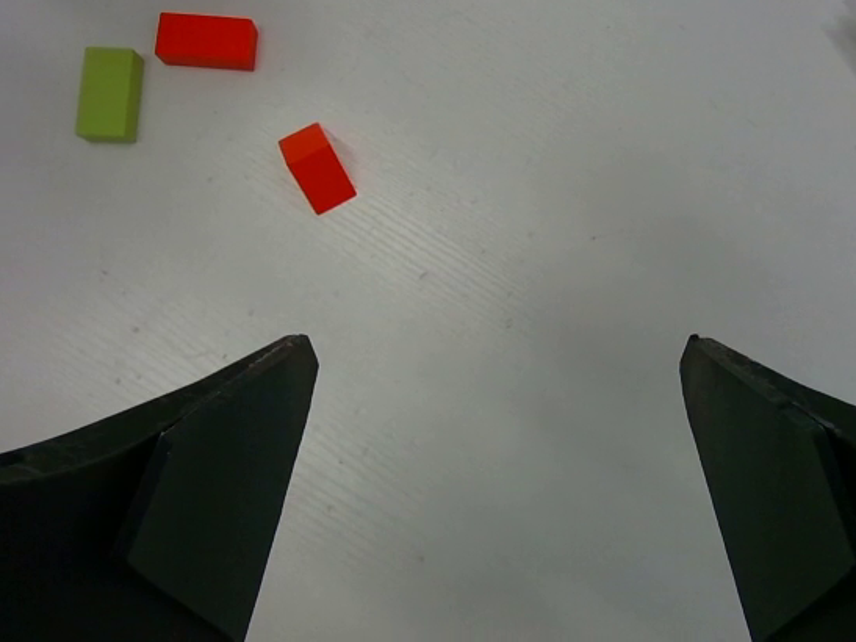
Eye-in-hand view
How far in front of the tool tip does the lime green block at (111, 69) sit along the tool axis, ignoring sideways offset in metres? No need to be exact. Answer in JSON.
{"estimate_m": 0.21}
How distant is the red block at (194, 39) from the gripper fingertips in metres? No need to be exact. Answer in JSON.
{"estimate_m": 0.28}
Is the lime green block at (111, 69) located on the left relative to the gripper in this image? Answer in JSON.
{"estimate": true}
